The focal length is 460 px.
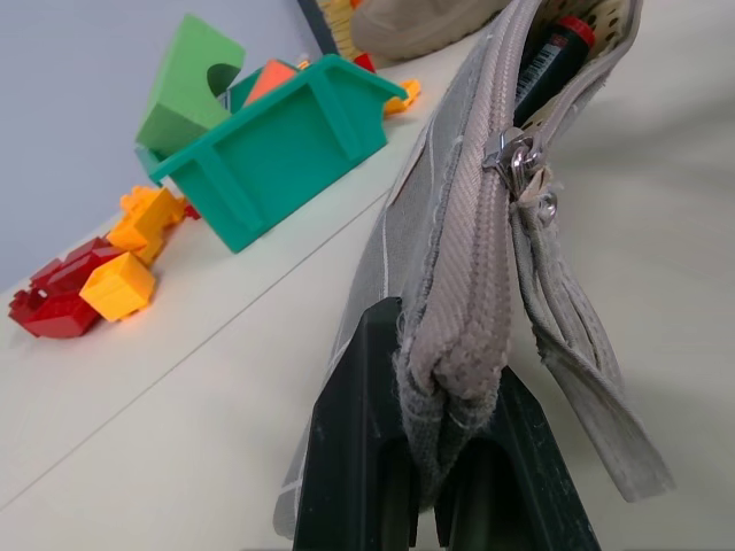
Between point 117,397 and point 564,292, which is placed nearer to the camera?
point 564,292

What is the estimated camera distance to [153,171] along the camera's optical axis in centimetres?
28.0

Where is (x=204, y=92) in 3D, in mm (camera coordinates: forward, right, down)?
(329, -118, -135)

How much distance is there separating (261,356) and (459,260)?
0.173m

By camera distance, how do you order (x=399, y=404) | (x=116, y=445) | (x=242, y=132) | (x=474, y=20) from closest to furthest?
(x=399, y=404)
(x=116, y=445)
(x=242, y=132)
(x=474, y=20)

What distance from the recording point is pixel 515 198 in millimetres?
72

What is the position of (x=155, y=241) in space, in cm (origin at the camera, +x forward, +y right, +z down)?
(38.9, -18.1, -3.1)

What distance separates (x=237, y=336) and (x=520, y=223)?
0.200 metres

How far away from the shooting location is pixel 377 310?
7.7cm

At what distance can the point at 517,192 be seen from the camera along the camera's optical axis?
0.072 meters

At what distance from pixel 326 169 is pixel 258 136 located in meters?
0.055

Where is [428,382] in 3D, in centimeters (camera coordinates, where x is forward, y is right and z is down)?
(5.8, 0.8, 1.3)

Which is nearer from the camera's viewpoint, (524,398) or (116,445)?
(524,398)

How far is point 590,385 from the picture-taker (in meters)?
0.079

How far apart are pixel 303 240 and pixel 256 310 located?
6.2cm

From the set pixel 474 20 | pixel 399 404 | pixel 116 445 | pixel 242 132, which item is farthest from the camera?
pixel 474 20

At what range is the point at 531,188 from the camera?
0.071 meters

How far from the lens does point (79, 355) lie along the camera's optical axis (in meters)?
0.315

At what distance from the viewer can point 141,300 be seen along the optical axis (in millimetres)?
320

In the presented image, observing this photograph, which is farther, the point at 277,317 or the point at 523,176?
the point at 277,317

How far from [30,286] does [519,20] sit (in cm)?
43.1

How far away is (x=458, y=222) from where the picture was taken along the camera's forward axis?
6.8 centimetres

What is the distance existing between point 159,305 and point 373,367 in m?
0.292
